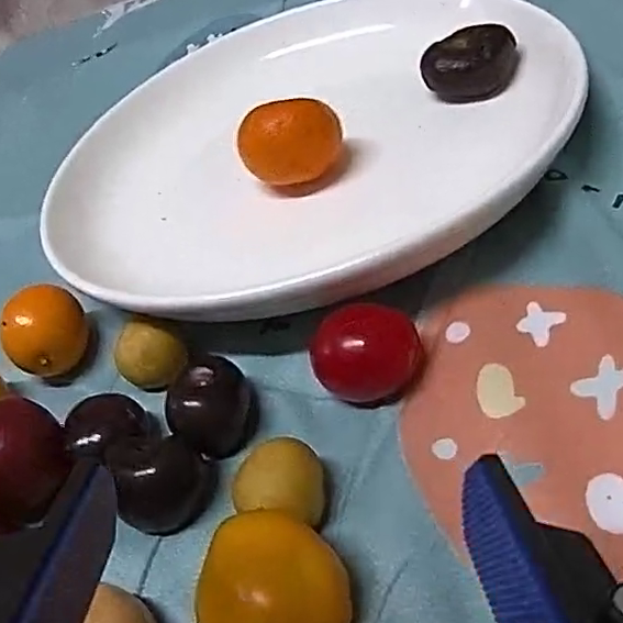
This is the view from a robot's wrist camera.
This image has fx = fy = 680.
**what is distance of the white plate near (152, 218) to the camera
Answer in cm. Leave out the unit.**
32.0

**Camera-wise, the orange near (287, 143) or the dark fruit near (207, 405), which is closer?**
dark fruit

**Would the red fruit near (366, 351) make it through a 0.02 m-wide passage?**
no

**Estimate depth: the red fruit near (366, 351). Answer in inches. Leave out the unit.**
7.7

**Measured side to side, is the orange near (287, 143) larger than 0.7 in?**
yes

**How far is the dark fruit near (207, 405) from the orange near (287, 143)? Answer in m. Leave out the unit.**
0.120

